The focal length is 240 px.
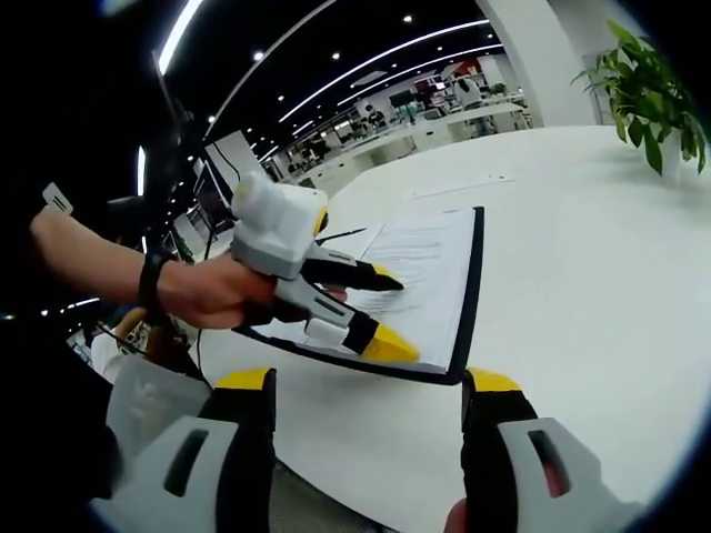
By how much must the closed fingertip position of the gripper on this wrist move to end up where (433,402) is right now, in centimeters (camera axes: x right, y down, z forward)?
(5.5, 4.9, 4.5)

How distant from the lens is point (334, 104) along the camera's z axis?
4809 millimetres

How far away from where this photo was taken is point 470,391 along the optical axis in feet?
0.353

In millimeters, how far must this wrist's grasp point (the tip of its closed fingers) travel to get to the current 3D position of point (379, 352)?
65

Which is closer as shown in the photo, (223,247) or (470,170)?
(470,170)

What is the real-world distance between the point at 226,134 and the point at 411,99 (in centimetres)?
434.0

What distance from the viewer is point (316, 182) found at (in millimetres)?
2920

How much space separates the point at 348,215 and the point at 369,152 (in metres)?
2.645

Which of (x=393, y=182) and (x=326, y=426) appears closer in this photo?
(x=326, y=426)

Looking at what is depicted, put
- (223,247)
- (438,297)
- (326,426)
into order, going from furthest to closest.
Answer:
(223,247), (438,297), (326,426)

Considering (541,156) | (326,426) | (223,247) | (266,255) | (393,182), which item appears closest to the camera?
(266,255)

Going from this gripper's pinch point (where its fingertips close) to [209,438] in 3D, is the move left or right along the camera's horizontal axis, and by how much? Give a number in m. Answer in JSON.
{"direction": "left", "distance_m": 0.070}

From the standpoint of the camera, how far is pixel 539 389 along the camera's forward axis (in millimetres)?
129

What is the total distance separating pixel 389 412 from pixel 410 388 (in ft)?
0.098

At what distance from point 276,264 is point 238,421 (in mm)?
117

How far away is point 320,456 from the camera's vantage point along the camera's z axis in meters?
0.166

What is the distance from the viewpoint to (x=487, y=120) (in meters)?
3.342

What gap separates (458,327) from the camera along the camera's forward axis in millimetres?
214

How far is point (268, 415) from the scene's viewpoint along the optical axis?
9.8 cm

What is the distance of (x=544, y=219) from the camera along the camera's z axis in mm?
269

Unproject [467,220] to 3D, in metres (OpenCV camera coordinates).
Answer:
(0.169, -0.084, 0.354)

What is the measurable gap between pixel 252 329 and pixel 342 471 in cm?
33.1

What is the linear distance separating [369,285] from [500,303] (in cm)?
14.9

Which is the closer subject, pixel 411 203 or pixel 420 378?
pixel 420 378

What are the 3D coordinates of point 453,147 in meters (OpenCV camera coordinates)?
(0.381, -0.531, 0.847)

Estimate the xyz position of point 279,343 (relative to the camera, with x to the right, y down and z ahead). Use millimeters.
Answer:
(-131, 112, 335)

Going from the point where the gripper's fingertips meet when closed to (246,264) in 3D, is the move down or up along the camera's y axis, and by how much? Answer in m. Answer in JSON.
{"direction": "up", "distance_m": 0.067}
